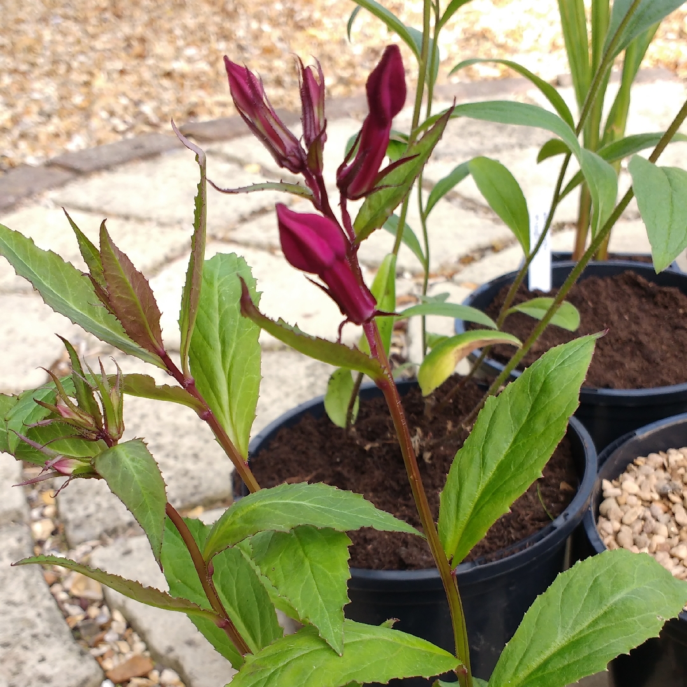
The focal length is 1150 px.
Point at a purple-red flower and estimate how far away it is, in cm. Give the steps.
Position in the image: (375, 125)
Opposite edges: (353, 198), (397, 45)
Size in the image = sqrt((397 - 353)^2 + (198 - 45)^2) = 159 px
Physical size: about 4.8 cm
Depth = focal length * physical size / size in the image = 1150 * 4.8 / 159 = 34.7 cm
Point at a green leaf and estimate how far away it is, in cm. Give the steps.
Position in the image: (194, 256)
Opposite edges: (186, 373), (198, 148)
Size in the image = sqrt((198 - 186)^2 + (373 - 148)^2) = 225 px
Physical size: about 7.3 cm
Depth = focal length * physical size / size in the image = 1150 * 7.3 / 225 = 37.3 cm
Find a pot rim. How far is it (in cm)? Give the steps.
Position in the image: (474, 567)
Opposite edges: (249, 451), (567, 534)
Size in the image = sqrt((567 - 249)^2 + (534 - 451)^2) = 329 px
Physical size: about 15.2 cm
Depth = focal length * physical size / size in the image = 1150 * 15.2 / 329 = 53.1 cm
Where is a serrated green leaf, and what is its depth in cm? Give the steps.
Position in the image: (511, 446)
Opposite edges: (445, 551), (593, 334)
Size in the image = sqrt((593 - 445)^2 + (551 - 334)^2) = 263 px
Physical size: about 9.7 cm
Depth = focal length * physical size / size in the image = 1150 * 9.7 / 263 = 42.4 cm
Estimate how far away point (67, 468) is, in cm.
36.9
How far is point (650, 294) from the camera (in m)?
0.767
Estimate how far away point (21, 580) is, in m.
0.671
